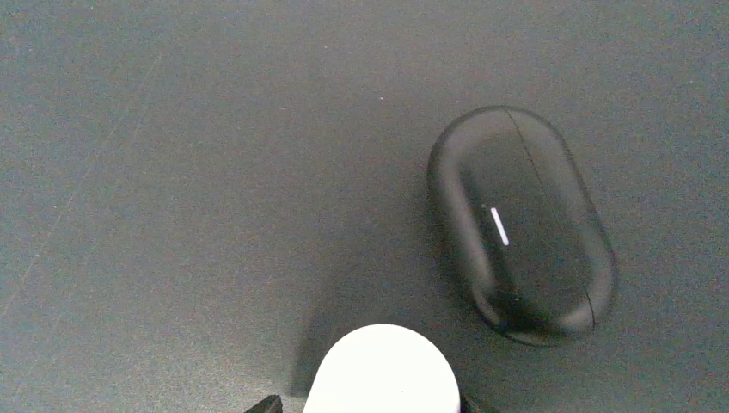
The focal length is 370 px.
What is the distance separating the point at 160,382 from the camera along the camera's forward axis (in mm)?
123

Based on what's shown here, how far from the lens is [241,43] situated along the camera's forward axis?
0.14 meters

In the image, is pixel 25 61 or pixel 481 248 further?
pixel 25 61

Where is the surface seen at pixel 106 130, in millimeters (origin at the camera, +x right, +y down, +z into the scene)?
(-96, -29, 140)

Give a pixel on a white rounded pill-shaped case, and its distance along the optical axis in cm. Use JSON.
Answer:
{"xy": [382, 370], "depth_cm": 9.5}

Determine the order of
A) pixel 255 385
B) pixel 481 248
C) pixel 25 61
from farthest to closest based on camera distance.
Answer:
1. pixel 25 61
2. pixel 255 385
3. pixel 481 248

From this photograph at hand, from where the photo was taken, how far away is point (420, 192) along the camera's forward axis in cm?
12.1

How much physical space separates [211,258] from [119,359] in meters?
0.05

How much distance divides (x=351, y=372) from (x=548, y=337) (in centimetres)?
5.0

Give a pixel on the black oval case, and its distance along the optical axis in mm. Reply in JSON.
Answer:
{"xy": [520, 224], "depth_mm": 91}

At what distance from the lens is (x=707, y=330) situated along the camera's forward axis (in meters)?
0.10

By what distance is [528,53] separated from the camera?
12.3cm

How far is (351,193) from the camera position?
4.87 inches

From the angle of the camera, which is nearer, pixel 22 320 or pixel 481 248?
pixel 481 248

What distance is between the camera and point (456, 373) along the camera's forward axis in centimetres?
11.1

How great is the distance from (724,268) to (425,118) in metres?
0.10

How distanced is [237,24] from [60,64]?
0.247 feet

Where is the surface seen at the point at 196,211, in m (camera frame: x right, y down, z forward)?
(-0.057, 0.001, 0.130)

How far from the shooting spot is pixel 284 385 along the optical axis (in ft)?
0.39
